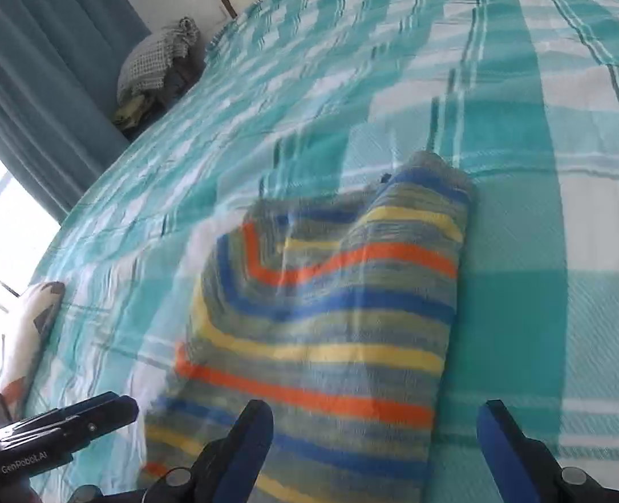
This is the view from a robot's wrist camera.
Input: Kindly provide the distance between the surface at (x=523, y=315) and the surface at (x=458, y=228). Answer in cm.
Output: 6.2 cm
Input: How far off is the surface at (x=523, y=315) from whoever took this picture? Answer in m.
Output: 0.146 m
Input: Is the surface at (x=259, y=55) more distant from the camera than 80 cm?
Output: yes
